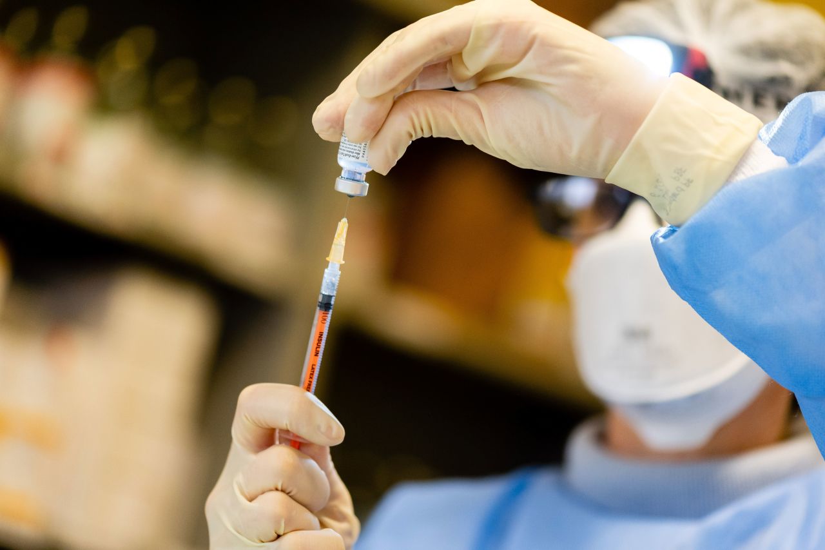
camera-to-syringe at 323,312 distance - 492 millimeters
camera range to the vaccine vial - 467 millimeters
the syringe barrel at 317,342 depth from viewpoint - 492 millimeters
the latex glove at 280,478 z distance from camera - 485 millimeters
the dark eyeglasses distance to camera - 693 millimeters
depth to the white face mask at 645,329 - 641 millimeters
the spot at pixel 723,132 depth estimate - 428 millimeters
